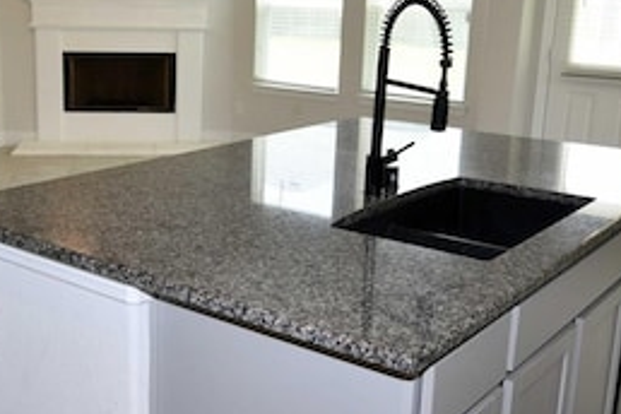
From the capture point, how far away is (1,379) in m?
1.97

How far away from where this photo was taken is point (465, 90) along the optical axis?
6.36m

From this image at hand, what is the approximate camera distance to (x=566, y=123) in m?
6.07

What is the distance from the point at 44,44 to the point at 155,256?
5861 millimetres

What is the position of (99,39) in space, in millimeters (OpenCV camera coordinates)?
(-1850, -1469, 7043)

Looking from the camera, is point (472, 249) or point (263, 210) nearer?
point (263, 210)

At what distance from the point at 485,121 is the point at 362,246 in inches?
180

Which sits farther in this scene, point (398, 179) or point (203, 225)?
point (398, 179)

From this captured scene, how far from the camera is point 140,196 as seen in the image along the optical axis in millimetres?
2086

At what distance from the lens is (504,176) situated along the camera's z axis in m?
2.59

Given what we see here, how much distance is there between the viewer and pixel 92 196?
6.75ft

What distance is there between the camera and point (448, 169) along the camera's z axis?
266 centimetres

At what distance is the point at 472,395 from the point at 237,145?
4.66ft

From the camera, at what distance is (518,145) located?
3.11m

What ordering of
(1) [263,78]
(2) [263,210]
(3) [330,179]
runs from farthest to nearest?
(1) [263,78], (3) [330,179], (2) [263,210]

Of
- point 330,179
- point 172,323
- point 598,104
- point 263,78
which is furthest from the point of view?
point 263,78

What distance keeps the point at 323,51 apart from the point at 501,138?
405cm

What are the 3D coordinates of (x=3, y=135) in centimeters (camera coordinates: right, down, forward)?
(-279, -65, 722)

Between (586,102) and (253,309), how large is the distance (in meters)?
5.03

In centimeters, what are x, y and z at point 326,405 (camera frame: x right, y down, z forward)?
(2, 34, 147)

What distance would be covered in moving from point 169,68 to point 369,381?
244 inches

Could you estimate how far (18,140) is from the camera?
7.24 m

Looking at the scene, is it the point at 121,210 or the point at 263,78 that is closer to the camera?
the point at 121,210
